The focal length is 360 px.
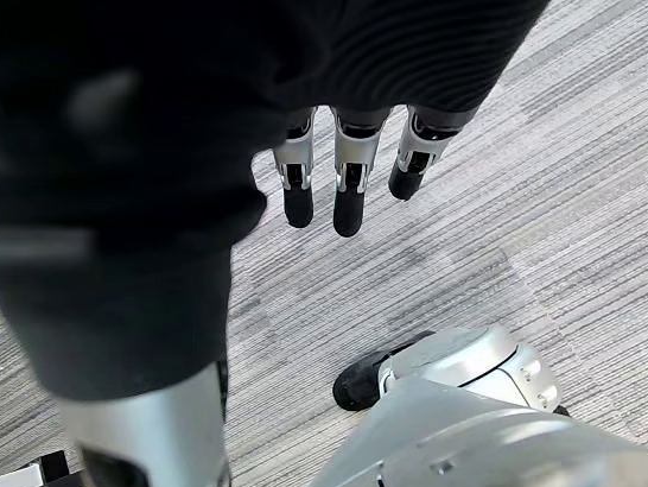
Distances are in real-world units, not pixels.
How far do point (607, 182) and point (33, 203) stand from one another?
639mm

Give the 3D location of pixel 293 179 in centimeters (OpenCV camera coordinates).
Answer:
(-1.3, -2.7, 15.4)

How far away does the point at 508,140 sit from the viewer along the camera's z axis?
21.76 inches

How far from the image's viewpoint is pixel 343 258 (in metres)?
0.591

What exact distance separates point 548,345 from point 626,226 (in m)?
0.193

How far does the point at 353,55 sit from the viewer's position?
2.55 inches

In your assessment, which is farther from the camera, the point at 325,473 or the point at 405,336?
the point at 405,336

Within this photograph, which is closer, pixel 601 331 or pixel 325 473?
pixel 325 473

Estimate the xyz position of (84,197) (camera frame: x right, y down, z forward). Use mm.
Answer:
(-28, -5, 41)

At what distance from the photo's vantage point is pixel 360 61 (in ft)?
0.219

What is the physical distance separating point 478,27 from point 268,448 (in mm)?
630

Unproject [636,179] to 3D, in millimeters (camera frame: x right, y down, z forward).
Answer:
(432, -88, 497)

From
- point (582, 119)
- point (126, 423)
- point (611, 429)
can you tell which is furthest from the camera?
point (582, 119)

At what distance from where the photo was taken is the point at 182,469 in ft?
0.186

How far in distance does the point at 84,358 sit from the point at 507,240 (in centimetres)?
56.7

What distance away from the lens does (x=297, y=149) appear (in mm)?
133

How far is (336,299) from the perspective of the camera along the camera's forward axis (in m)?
0.581

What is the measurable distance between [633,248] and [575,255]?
2.77 inches

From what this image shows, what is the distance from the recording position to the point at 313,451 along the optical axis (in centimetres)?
54.9

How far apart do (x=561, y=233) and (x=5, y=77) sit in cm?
60.0

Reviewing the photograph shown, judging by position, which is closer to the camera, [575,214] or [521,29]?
[521,29]

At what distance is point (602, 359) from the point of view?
1.548ft

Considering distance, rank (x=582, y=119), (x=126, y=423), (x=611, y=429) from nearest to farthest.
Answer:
(x=126, y=423) → (x=611, y=429) → (x=582, y=119)
